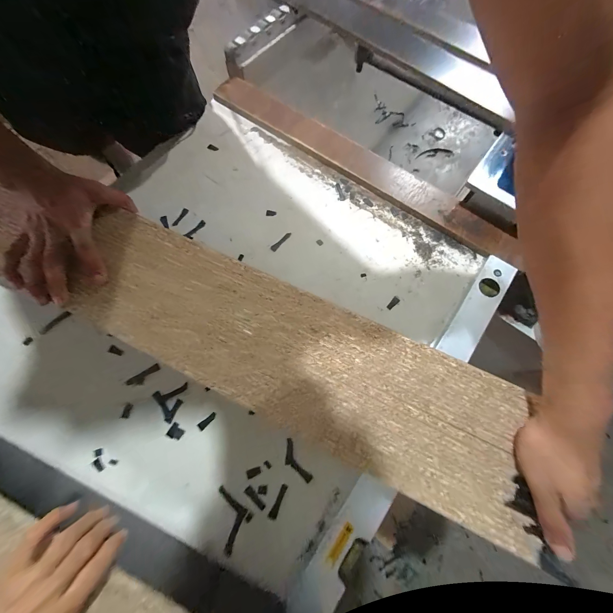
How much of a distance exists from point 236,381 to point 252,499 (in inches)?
7.04

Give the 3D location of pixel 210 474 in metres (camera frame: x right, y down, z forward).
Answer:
(-0.134, 0.233, 0.384)

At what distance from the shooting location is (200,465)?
0.388 metres

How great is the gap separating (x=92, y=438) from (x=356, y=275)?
0.469 metres

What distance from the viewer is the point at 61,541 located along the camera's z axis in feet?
0.896

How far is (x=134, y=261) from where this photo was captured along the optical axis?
1.221 ft

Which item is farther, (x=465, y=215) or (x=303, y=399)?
(x=465, y=215)

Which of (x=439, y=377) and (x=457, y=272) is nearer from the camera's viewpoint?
(x=439, y=377)

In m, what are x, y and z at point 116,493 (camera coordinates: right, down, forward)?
(-0.259, 0.255, 0.378)

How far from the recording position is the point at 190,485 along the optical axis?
37.9 cm

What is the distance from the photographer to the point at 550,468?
0.830 ft

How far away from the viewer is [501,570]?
0.941m

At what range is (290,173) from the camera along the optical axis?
0.532 meters

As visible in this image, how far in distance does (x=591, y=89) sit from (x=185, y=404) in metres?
0.540

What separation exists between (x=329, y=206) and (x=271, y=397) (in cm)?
36.4

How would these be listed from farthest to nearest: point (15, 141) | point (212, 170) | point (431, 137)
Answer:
point (431, 137) → point (212, 170) → point (15, 141)

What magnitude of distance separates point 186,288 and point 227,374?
128mm

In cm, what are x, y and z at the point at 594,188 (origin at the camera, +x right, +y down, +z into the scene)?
(21.6, -8.9, 20.0)

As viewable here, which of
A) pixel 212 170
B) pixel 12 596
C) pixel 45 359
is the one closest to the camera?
pixel 12 596

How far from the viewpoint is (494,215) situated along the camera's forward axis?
0.493 metres

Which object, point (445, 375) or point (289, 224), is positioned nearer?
point (445, 375)

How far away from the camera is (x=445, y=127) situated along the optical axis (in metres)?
1.580

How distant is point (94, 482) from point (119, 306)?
0.815 ft
